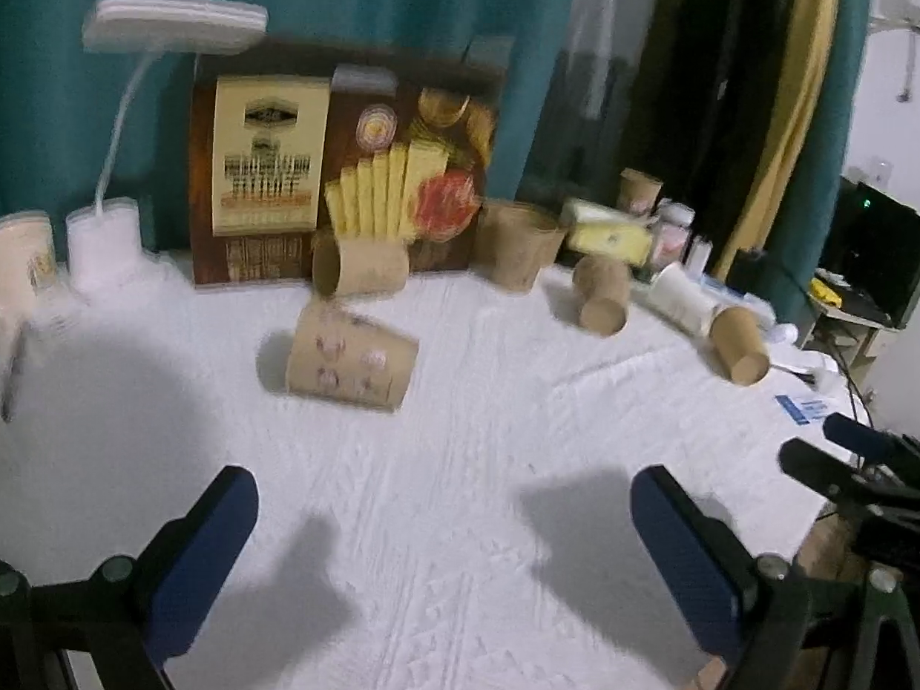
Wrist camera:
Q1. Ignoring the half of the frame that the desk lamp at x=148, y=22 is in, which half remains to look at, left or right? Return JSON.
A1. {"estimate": "right"}

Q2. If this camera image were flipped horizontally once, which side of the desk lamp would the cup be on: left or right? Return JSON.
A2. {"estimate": "left"}

